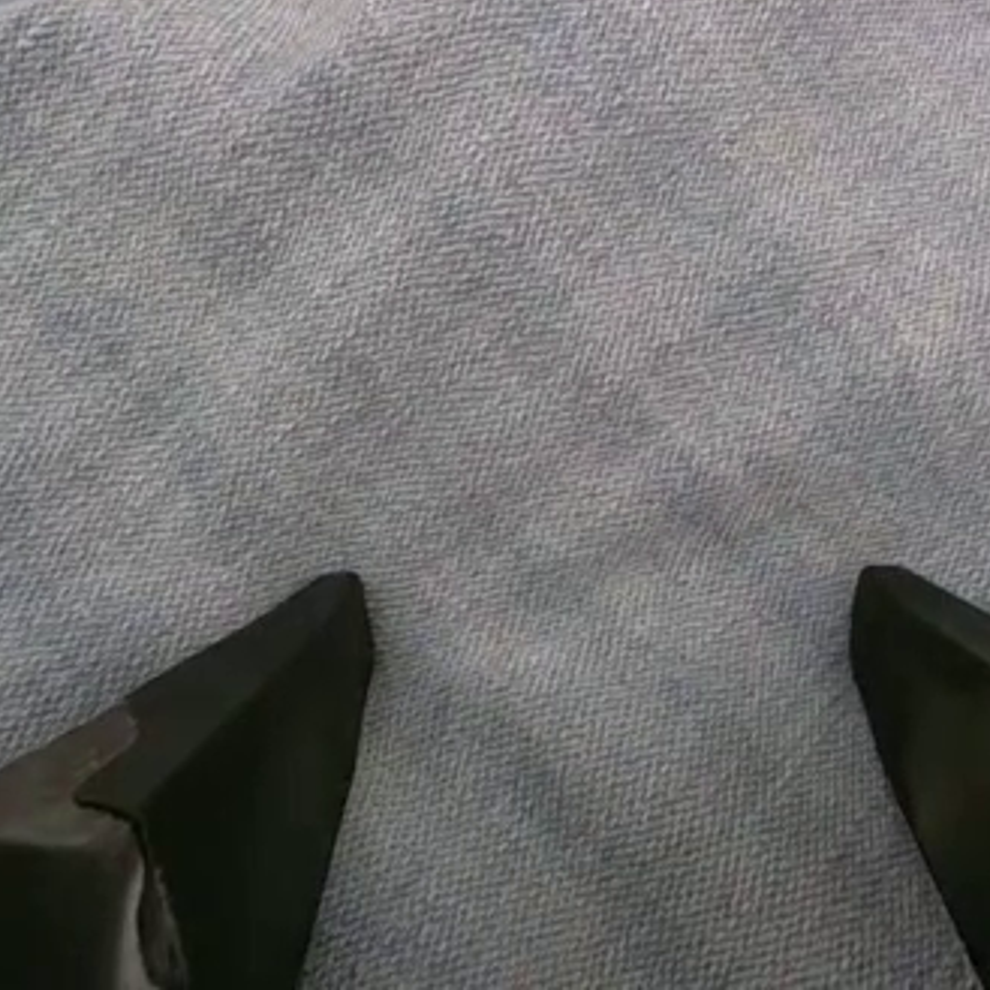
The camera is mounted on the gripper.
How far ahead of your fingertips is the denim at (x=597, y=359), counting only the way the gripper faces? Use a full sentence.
Along the gripper's pointing direction, the denim at (x=597, y=359) lies ahead of the fingertips by 1.6 cm.
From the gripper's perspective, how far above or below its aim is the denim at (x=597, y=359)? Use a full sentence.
Seen from the wrist camera, the denim at (x=597, y=359) sits off the gripper axis vertically, at 2.7 cm up.
